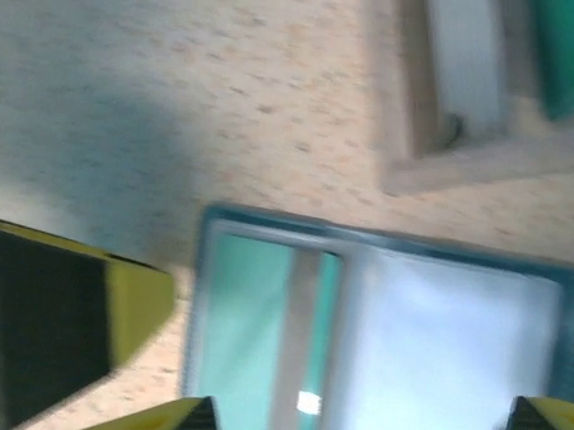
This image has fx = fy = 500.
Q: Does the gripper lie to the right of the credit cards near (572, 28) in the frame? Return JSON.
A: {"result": false}
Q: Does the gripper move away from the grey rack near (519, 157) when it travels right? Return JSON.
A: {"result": false}
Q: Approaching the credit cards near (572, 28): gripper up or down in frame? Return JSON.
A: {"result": "up"}
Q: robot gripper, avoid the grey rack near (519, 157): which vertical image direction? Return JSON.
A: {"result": "down"}
